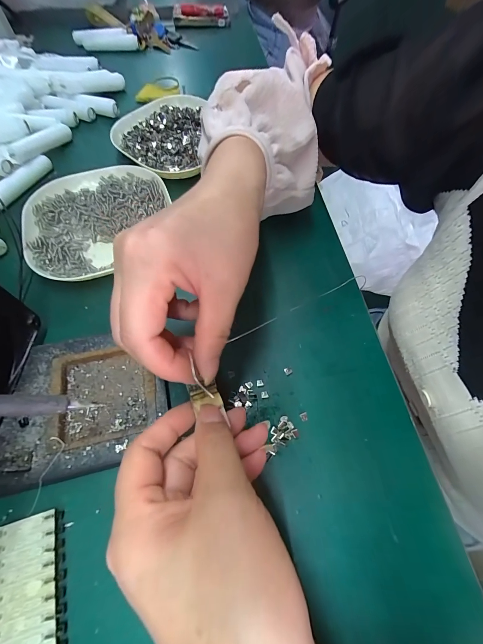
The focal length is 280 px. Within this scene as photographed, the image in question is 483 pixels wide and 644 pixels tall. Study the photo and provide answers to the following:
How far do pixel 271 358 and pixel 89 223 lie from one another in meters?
0.233

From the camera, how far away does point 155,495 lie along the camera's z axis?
12.9cm

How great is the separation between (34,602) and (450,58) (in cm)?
41.4

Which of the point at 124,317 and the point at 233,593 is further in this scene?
the point at 124,317

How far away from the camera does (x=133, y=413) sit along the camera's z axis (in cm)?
21.0

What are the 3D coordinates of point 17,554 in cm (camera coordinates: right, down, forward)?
(-13.7, 14.2, 17.0)

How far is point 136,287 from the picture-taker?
12.8 centimetres

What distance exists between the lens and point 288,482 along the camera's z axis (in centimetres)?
19.3

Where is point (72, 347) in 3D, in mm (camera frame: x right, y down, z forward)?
(-136, 20, 224)

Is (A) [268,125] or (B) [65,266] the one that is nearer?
(A) [268,125]

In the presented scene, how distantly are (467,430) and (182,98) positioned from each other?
48.6 cm

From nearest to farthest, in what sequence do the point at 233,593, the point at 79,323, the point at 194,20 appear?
the point at 233,593
the point at 79,323
the point at 194,20

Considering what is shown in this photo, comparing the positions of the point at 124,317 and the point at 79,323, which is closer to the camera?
the point at 124,317

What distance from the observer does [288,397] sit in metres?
0.219

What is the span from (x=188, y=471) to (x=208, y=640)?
2.84 inches

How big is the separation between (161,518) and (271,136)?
0.246 meters

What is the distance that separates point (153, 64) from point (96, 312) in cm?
49.6

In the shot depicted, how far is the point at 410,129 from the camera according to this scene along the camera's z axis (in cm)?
20.8

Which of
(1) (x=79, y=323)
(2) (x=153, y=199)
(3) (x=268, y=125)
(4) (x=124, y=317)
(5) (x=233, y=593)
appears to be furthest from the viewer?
(2) (x=153, y=199)

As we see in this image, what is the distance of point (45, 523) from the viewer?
0.177 metres

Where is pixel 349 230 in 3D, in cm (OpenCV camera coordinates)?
(26.6, -22.7, 68.8)

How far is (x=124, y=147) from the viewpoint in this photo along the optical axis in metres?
0.333

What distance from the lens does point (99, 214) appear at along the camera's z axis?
0.292 meters
